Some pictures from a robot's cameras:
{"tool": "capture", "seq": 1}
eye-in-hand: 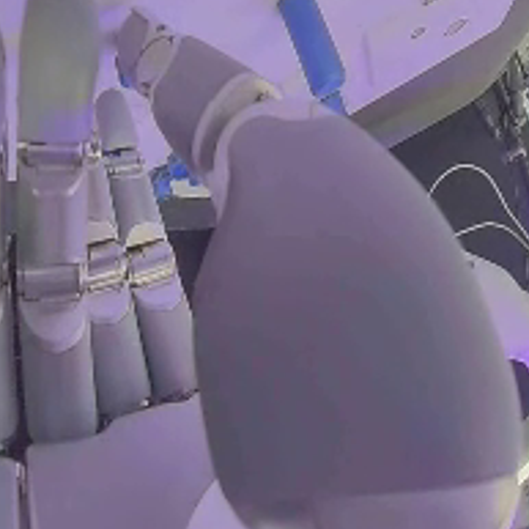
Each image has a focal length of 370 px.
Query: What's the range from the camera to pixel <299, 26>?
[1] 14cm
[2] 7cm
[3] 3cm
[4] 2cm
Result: [1]
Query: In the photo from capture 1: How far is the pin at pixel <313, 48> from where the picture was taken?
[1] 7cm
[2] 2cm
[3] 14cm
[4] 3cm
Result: [3]
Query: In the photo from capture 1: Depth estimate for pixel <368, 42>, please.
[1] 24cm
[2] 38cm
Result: [1]
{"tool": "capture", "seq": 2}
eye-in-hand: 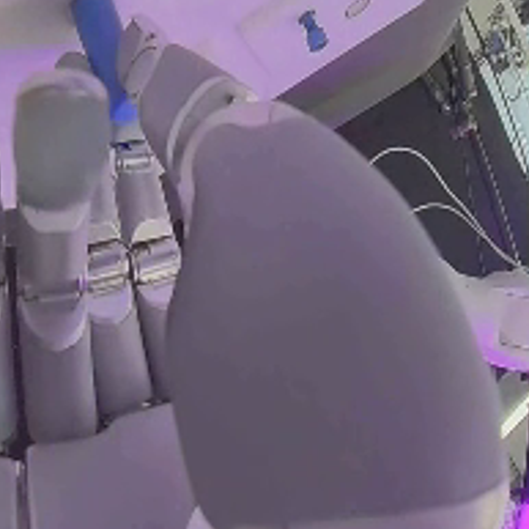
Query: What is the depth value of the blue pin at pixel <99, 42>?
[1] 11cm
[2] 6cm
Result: [1]
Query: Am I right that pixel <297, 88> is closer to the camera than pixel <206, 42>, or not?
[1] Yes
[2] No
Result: [2]
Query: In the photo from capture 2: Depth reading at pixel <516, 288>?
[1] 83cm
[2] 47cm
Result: [2]
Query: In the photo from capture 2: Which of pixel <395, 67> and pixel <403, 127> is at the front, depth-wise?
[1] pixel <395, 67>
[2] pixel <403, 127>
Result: [1]
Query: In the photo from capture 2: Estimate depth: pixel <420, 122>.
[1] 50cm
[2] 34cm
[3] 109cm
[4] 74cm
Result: [4]
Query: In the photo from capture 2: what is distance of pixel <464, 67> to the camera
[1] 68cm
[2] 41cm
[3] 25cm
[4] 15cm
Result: [1]
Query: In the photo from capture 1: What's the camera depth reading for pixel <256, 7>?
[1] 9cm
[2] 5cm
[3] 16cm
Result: [3]
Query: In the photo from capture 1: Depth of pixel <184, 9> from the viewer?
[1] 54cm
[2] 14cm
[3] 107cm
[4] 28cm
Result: [2]
